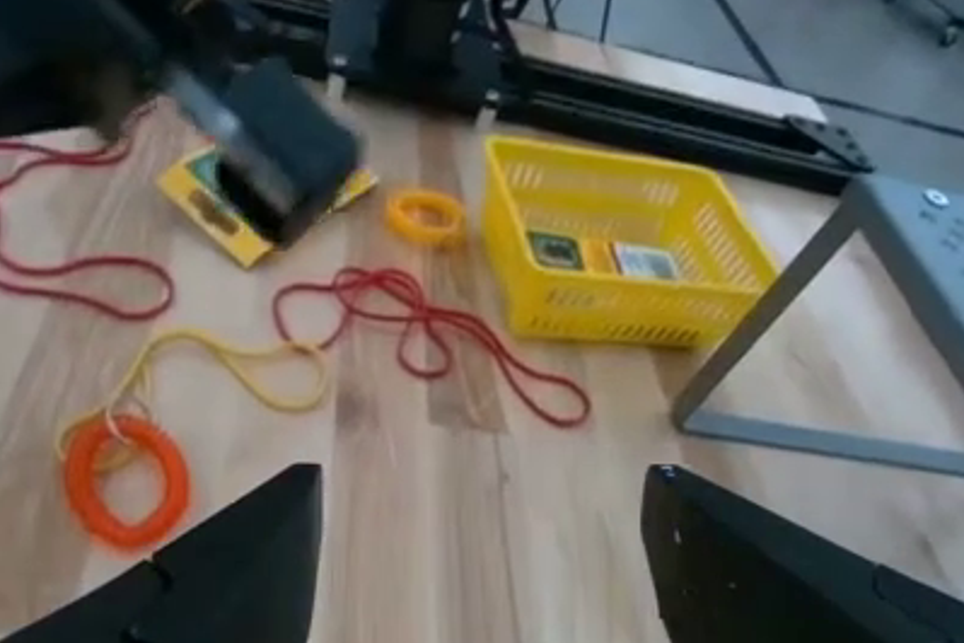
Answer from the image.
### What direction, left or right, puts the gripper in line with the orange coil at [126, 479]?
left

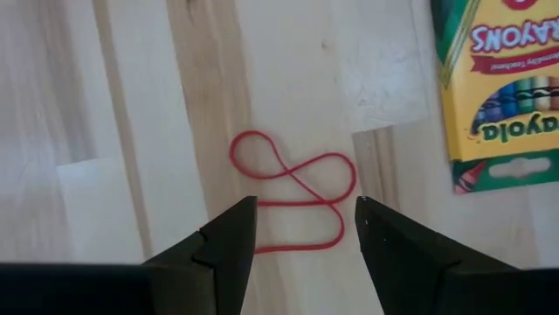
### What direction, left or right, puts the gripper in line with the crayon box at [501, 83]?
right

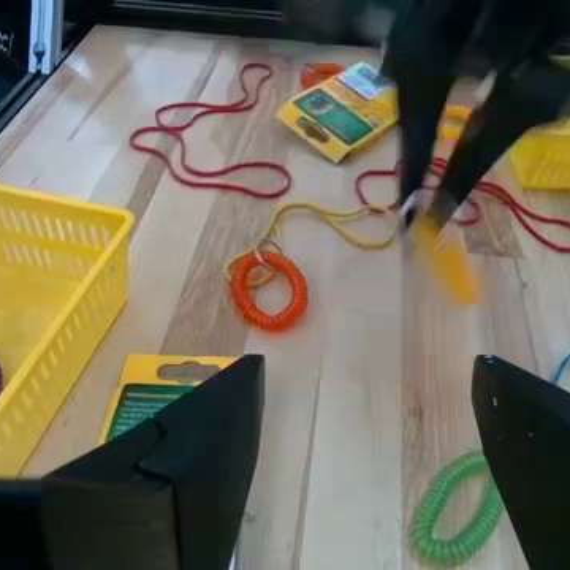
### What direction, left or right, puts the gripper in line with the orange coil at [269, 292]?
left

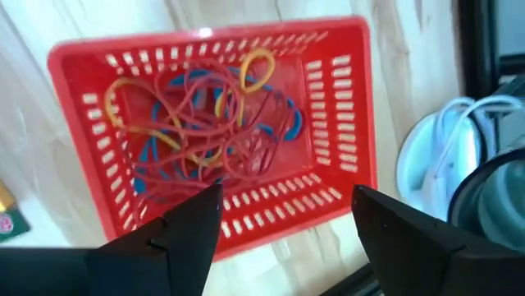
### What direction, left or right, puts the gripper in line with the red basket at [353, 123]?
right

